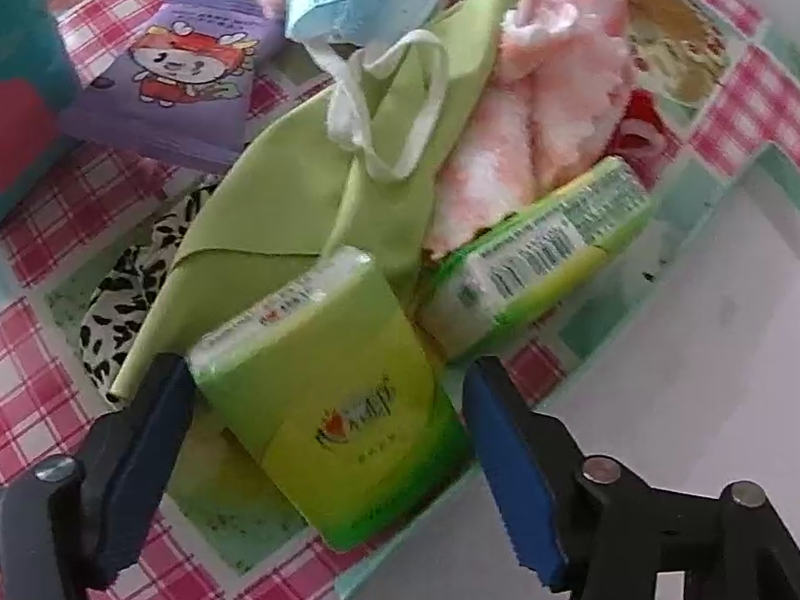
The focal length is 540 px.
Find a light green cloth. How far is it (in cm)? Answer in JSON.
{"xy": [296, 199], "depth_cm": 14.5}
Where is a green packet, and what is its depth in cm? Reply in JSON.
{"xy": [533, 259], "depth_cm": 12.0}
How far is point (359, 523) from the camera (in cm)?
11.7
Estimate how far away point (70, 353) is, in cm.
15.8
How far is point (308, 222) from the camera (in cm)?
14.2
